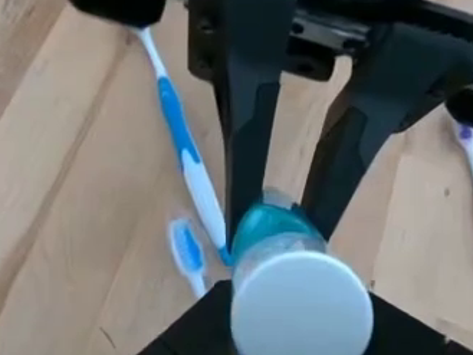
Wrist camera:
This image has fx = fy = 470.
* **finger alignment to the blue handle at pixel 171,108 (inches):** 2.0 left / 0.8 up
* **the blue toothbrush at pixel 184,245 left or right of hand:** left
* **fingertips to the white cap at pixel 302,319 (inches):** 1.6
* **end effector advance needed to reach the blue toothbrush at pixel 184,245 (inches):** 5.4
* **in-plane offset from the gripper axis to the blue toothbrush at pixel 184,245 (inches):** 1.6 left / 1.8 down
